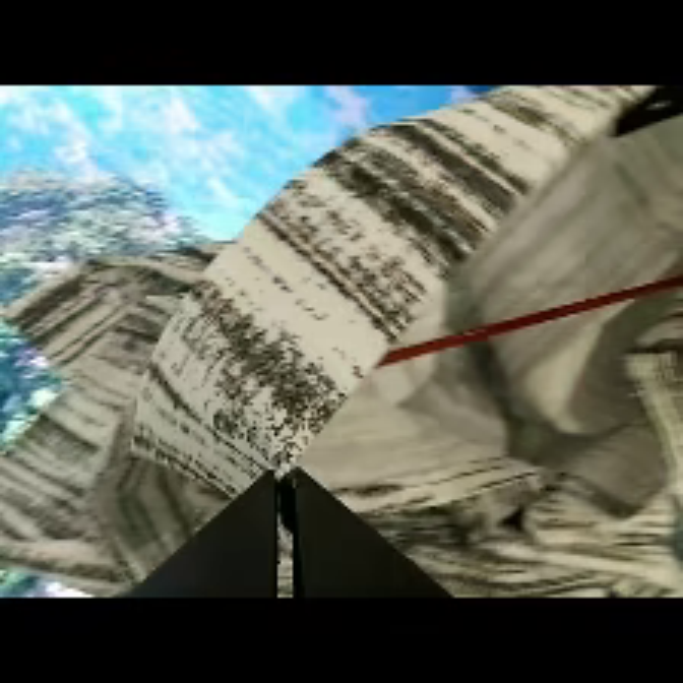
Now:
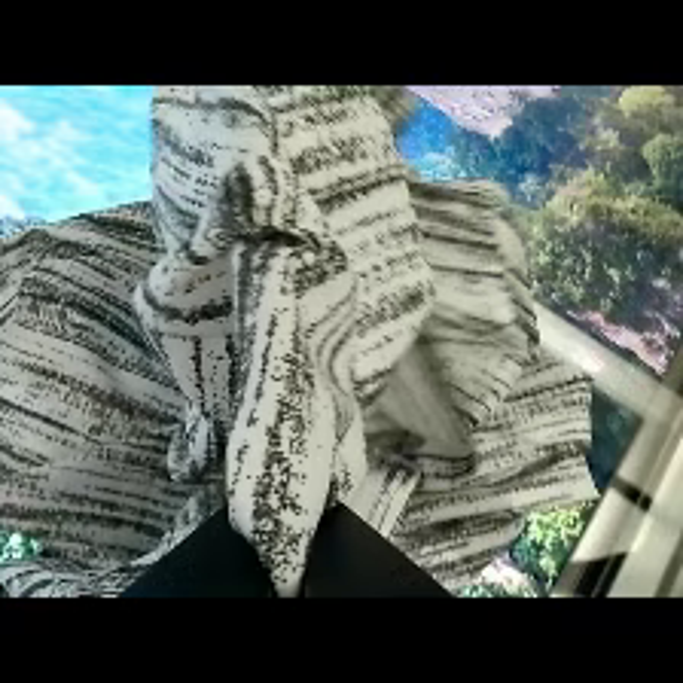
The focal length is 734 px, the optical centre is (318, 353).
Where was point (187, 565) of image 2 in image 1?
on the gripper
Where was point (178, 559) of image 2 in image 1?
on the gripper
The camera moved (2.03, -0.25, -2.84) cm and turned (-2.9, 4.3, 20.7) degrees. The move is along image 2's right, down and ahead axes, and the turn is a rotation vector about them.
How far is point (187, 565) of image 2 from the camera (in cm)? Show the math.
In image 1: it moves with the camera, so can't triangulate
Estimated depth ≈ 10.8 cm
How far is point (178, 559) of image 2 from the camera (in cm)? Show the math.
In image 1: it moves with the camera, so can't triangulate
Estimated depth ≈ 11.2 cm
